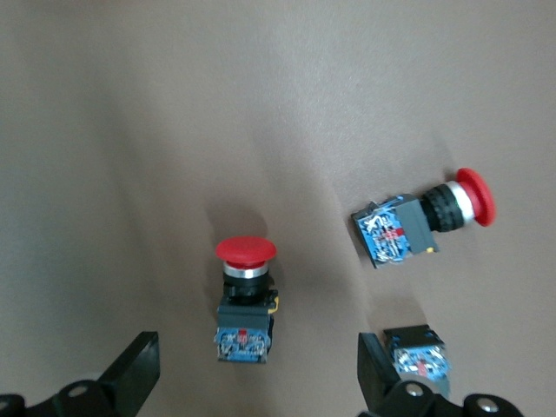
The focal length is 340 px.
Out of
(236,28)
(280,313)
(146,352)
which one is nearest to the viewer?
(146,352)

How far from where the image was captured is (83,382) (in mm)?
106

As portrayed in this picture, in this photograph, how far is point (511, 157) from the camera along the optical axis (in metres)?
0.218

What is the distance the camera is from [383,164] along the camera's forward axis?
22.3cm

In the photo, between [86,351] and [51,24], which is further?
[86,351]

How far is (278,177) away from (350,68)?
8.4cm

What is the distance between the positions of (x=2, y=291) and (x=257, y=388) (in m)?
0.204

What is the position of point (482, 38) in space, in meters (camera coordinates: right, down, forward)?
(0.125, -0.108, 0.207)

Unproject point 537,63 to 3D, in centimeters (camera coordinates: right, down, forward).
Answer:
(16.0, -9.2, 20.8)

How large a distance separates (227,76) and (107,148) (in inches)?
3.77

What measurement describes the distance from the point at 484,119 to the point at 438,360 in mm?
158

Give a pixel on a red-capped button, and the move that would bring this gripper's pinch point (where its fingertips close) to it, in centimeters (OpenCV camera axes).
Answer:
(245, 300), offset (-1.2, -0.6, 5.0)

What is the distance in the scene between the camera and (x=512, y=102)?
21.2 cm

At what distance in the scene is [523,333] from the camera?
0.236 m

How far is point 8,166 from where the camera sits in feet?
0.767

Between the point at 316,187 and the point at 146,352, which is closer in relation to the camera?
the point at 146,352

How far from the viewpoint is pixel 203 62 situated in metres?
0.217

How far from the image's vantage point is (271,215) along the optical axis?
0.231 metres
